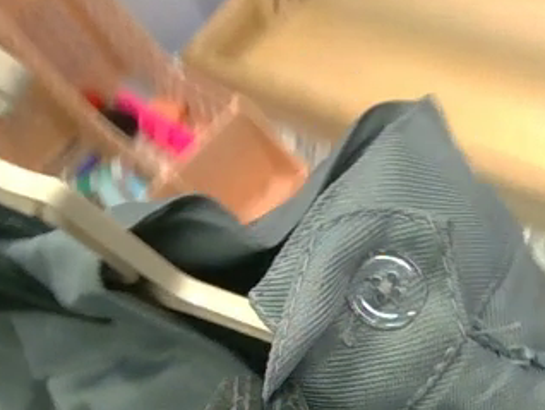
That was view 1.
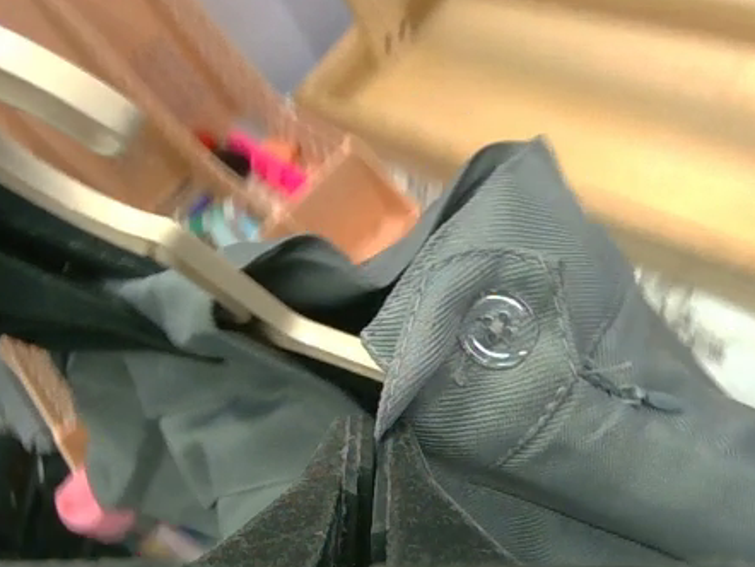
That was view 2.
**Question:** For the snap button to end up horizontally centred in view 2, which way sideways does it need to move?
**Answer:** Left

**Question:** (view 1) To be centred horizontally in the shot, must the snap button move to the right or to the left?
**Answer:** Left

